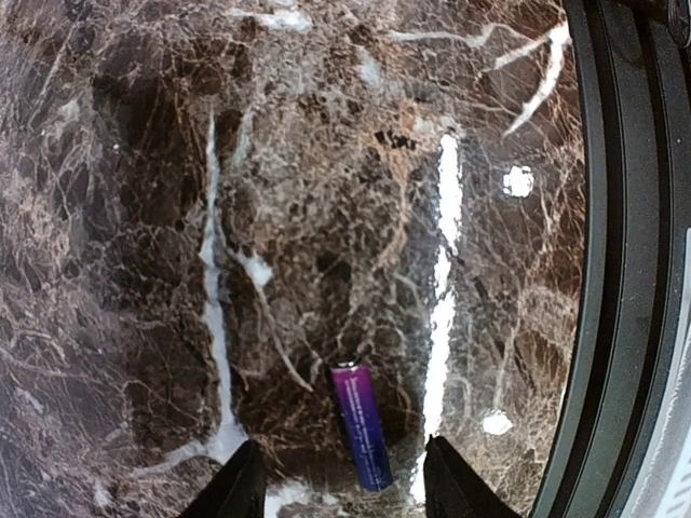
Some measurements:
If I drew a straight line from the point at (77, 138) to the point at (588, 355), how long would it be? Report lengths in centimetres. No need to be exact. Roughly 19 cm.
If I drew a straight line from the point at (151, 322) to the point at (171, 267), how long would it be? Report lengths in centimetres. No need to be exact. Roughly 2 cm.
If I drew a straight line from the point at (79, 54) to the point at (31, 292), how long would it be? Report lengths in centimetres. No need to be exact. Roughly 9 cm.
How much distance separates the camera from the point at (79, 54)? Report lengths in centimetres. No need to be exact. Roughly 10 cm.
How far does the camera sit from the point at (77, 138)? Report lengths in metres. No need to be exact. It's roughly 0.10 m from the lens.
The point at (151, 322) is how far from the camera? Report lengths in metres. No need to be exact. 0.10 m.
